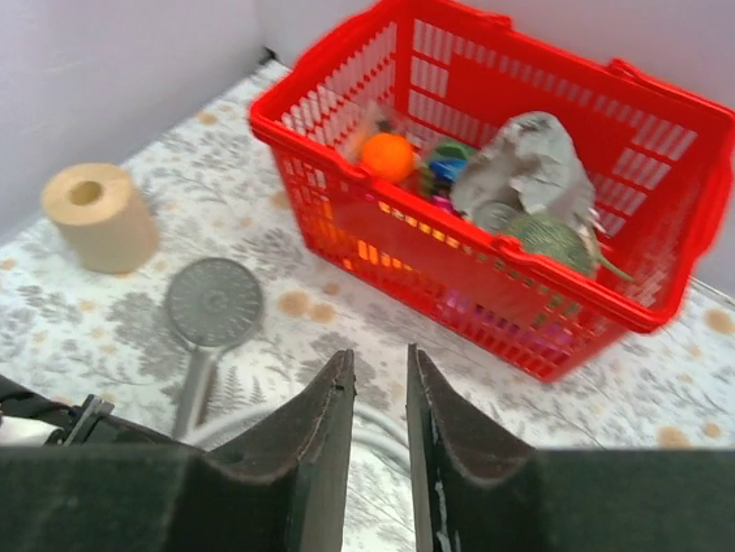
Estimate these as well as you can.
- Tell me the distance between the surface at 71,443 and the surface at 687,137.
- ~65.7 centimetres
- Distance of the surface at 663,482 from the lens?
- ~3.1 centimetres
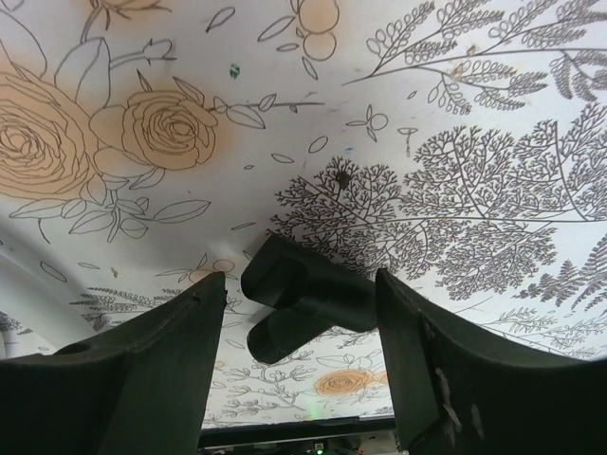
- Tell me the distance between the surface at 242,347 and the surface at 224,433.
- ~13.9 centimetres
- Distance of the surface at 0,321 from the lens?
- ~15.6 centimetres
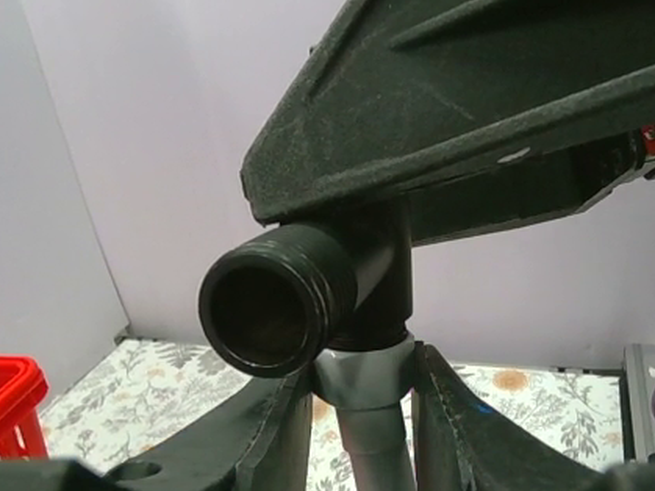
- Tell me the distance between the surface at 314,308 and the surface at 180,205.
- ~79.4 centimetres
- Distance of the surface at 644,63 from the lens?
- ~9.4 centimetres
